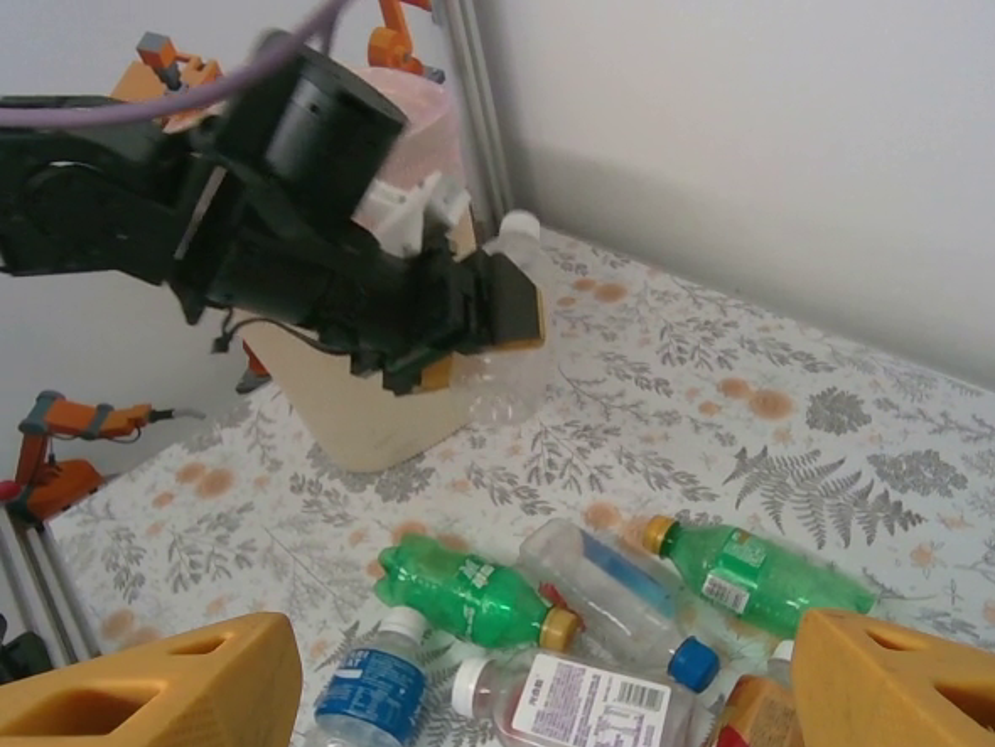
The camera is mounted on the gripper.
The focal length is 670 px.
[request] Which way, right or left, would the lime-labelled bottle at pixel (x=736, y=569) travel in the picture if someone kicked it straight at the white cap at pixel (x=466, y=678)?
[reply] left
[request] Would taping a card over the right half of the image leave the lime-labelled bottle at pixel (x=736, y=569) mostly uncovered?
[reply] no
